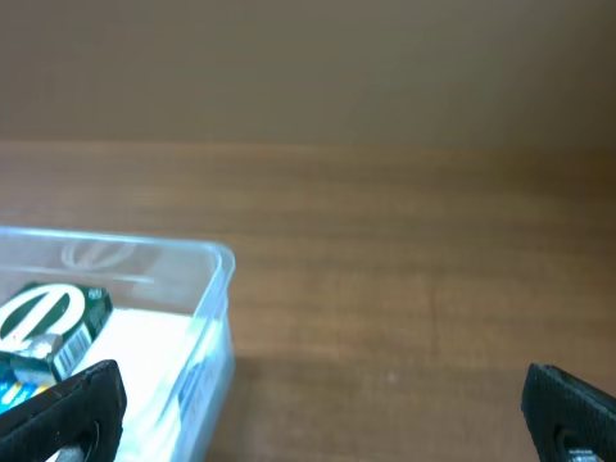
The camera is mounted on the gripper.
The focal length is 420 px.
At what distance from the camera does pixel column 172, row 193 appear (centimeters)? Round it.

Seen from the camera, pixel column 172, row 193 lies at a depth of 52 centimeters.

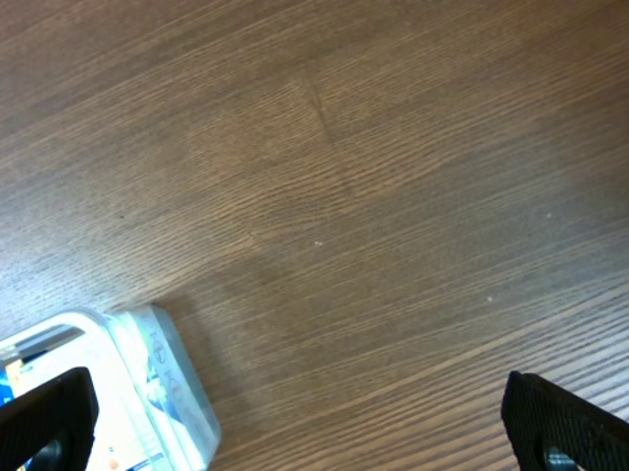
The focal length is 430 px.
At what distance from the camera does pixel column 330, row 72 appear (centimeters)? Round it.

Seen from the camera, pixel column 330, row 72 lies at a depth of 30 centimeters.

